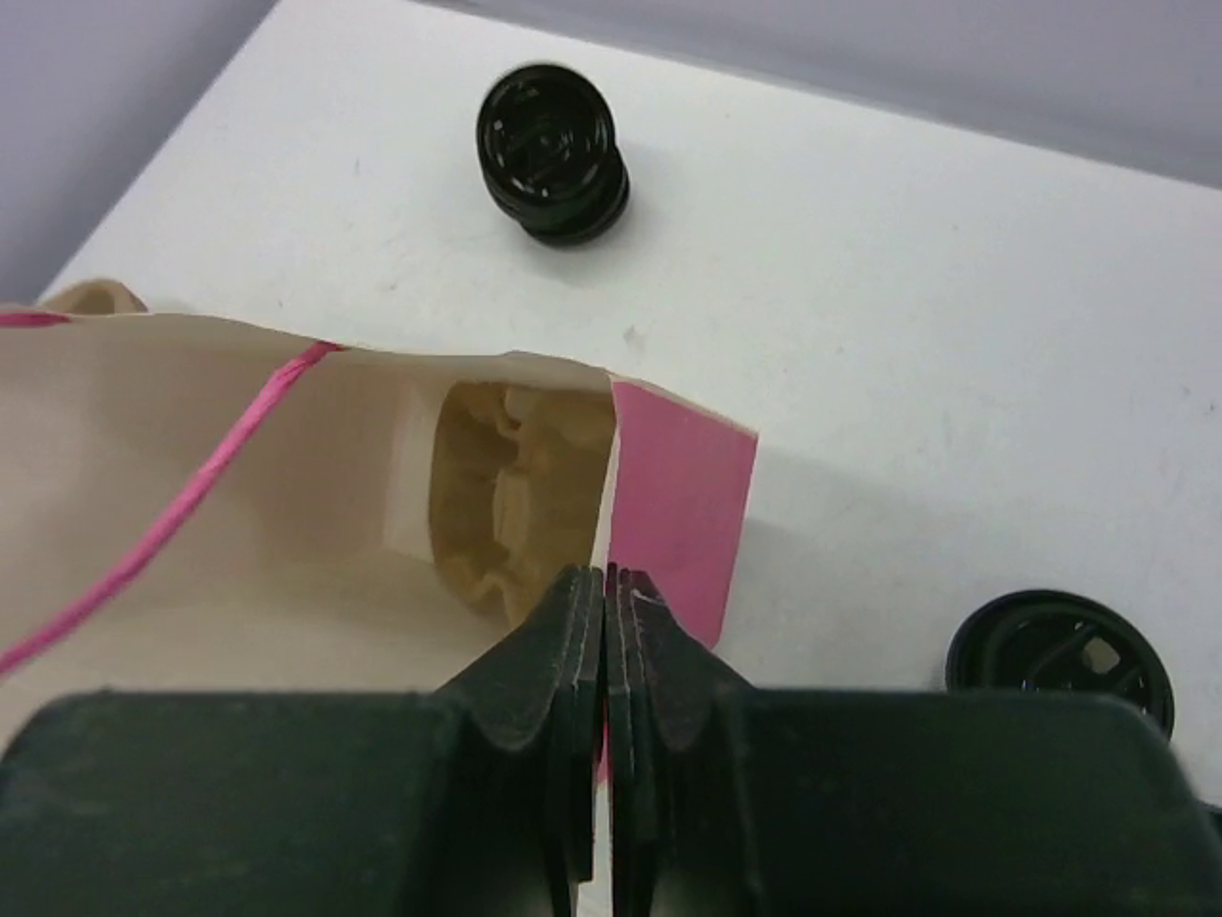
(1) Tell me how wide the cup is.
Solution: ~9.1 cm
(2) Distance from camera: which is greater, the brown cardboard carrier or the cup?
Solution: the cup
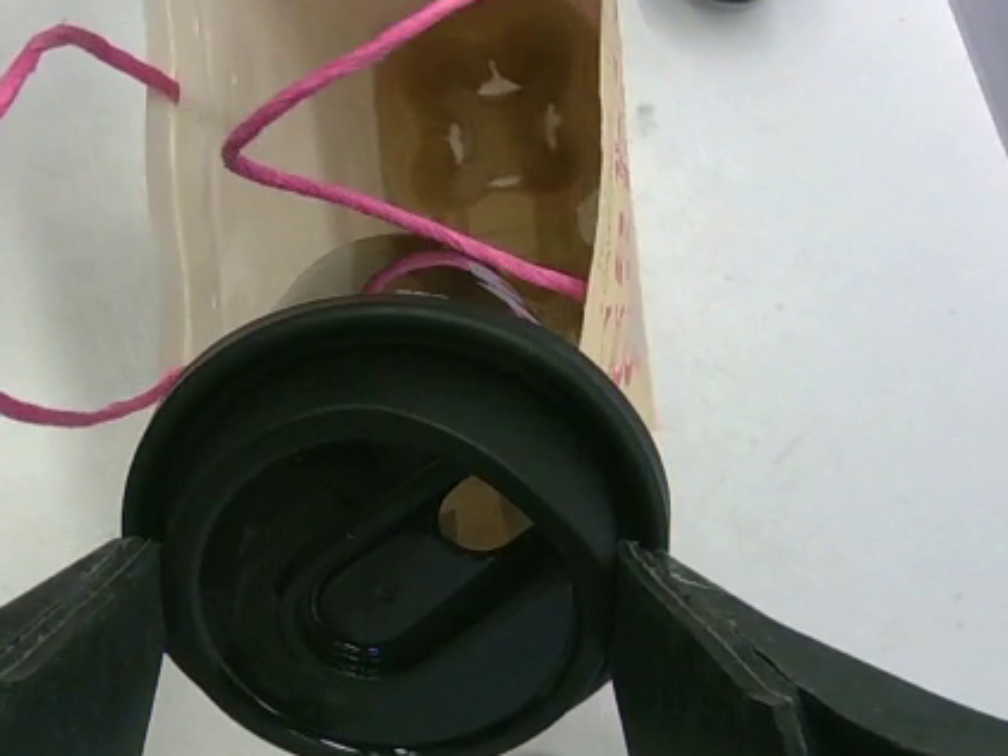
(3) Tell me how wide the black lidded cup is.
Solution: ~7.5 cm
